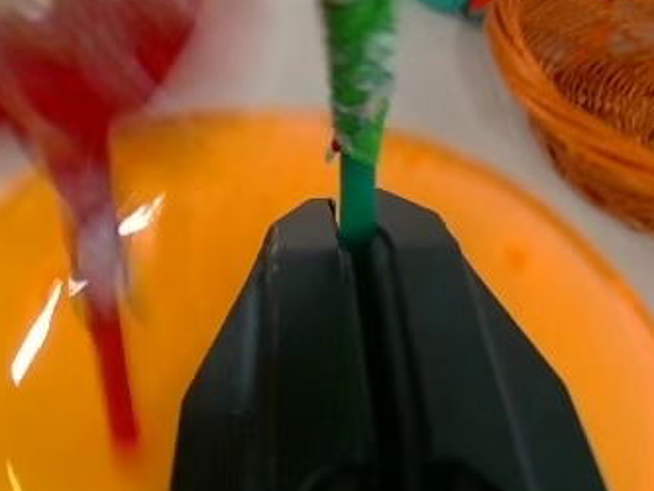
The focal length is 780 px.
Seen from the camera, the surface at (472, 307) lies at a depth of 7.2 cm.
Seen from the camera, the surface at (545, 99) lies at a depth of 39.9 cm.
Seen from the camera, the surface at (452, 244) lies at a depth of 8.0 cm.
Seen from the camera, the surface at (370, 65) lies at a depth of 7.9 cm.
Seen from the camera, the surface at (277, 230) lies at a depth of 8.0 cm.
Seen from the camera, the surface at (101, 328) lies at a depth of 14.2 cm.
